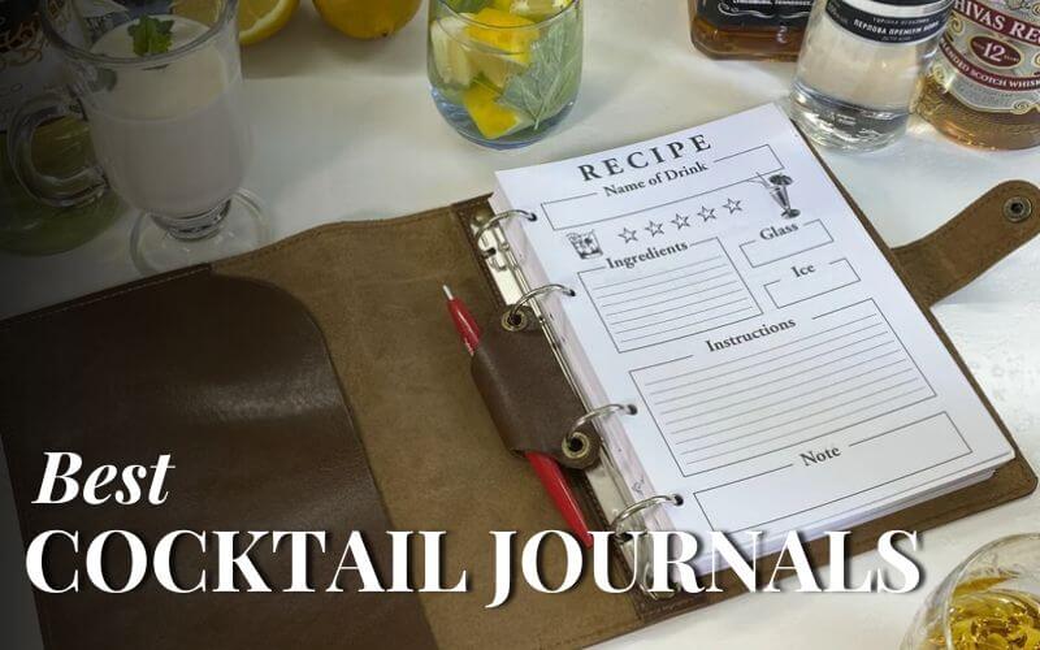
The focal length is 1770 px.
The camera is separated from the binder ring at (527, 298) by 83.0 centimeters.
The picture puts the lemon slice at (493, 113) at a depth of 90.9 centimeters.
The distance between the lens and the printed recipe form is 83.9 centimeters.
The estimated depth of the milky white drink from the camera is 80.5 centimeters.
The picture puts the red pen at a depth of 80.1 centimeters.
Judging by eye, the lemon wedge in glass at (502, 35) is 87.2 centimeters from the camera.
